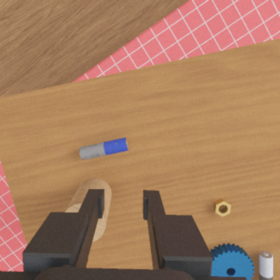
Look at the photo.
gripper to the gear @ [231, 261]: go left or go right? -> right
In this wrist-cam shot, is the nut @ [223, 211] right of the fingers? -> yep
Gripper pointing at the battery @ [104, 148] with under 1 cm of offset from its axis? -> nope
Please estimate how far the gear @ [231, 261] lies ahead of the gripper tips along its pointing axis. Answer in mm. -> 92 mm
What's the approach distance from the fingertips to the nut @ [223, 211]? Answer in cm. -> 10.2 cm
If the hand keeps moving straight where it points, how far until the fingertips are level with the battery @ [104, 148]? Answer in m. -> 0.091 m
